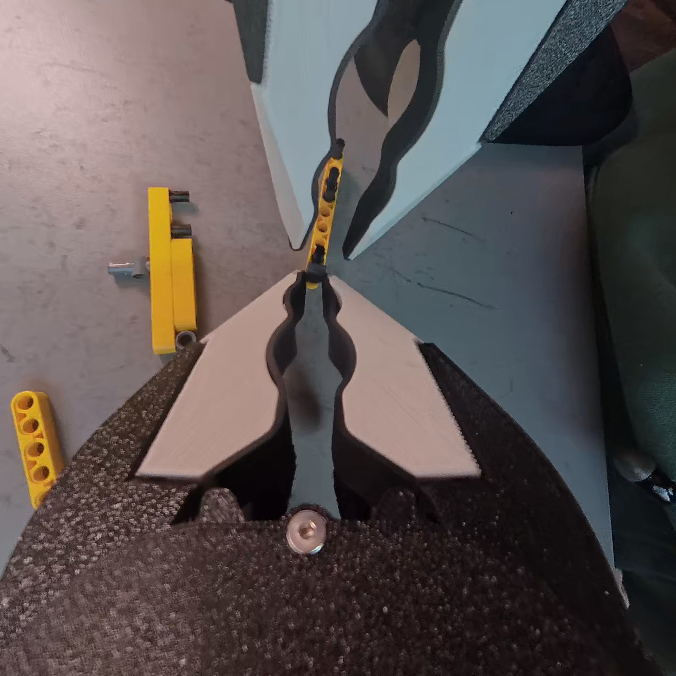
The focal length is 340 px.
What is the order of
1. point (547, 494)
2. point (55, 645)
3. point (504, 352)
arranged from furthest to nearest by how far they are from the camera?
point (504, 352)
point (547, 494)
point (55, 645)

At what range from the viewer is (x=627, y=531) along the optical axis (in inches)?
6.97

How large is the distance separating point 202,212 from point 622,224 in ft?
0.645

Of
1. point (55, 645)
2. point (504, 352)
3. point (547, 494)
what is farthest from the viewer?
point (504, 352)

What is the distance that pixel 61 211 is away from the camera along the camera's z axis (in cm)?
13.0

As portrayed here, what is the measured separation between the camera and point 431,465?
0.069m

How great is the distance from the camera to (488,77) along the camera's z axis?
0.285 feet

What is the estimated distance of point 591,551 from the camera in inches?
2.33

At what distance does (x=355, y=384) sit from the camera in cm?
8.5

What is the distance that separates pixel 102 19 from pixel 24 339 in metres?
0.157

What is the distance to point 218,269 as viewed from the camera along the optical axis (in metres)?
0.145

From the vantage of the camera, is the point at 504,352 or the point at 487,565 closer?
the point at 487,565

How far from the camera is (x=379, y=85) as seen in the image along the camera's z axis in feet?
0.578

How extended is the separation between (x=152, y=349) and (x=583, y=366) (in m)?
0.209

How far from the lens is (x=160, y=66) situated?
15.2 cm

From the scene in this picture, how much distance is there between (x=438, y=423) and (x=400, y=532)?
0.028m

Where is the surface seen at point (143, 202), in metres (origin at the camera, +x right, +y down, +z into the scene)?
(-0.085, -0.060, 0.140)

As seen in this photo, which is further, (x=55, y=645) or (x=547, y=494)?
(x=547, y=494)

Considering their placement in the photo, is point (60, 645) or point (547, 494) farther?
point (547, 494)

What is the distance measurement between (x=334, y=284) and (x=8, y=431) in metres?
0.125

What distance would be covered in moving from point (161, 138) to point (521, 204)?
0.194 metres

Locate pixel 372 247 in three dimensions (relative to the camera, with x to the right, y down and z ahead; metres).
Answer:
(0.016, -0.046, 0.168)

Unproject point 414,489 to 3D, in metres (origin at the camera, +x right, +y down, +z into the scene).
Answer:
(0.013, 0.027, 0.066)
